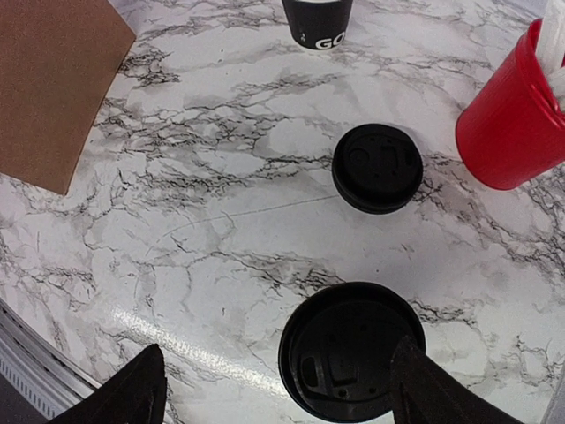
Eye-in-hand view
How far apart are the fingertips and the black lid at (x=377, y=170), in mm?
210 mm
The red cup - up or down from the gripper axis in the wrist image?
up
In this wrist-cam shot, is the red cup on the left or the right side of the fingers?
right
